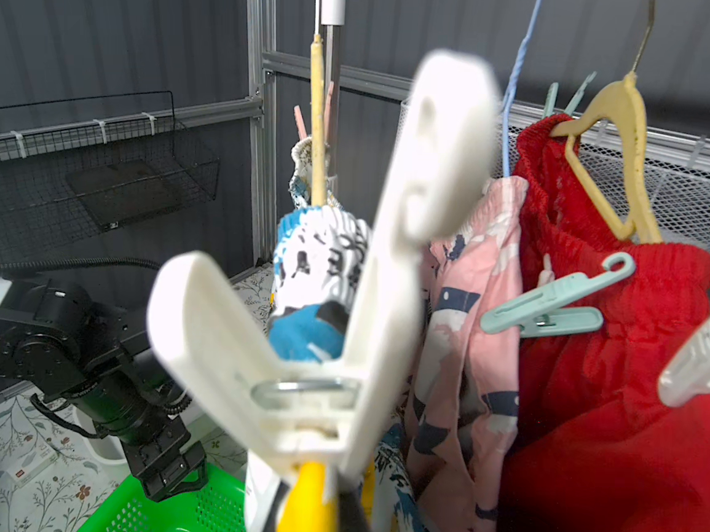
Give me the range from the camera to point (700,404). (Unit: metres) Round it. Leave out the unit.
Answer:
0.18
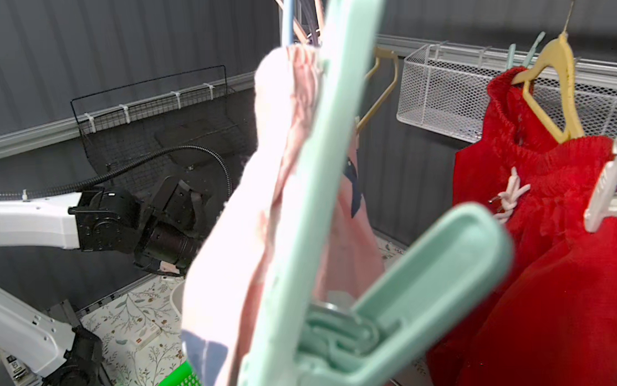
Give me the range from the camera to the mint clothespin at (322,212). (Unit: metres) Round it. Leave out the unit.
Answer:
0.06
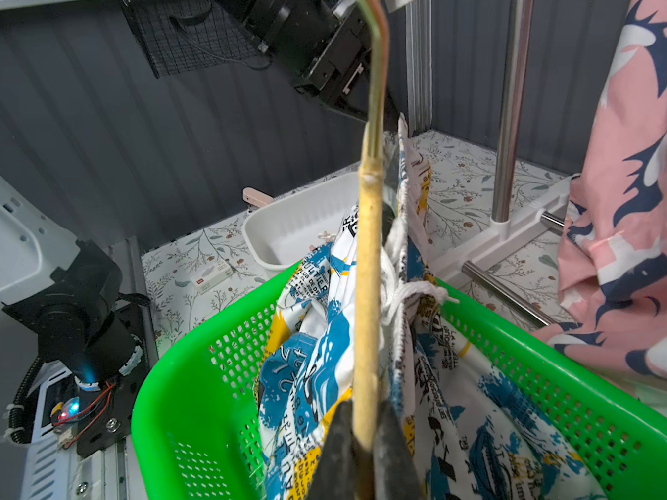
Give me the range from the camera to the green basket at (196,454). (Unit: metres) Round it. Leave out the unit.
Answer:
0.29
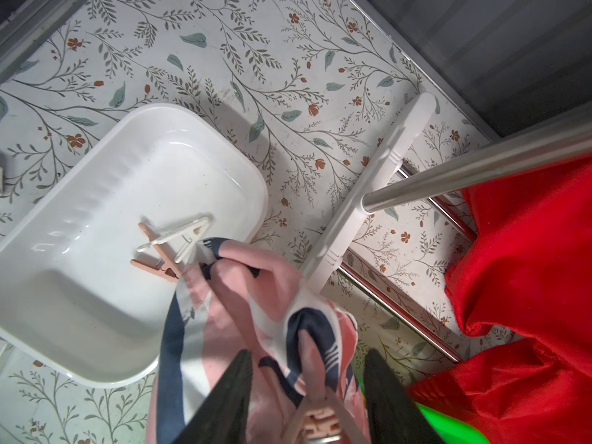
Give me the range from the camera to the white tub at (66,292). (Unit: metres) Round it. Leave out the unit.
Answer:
0.28
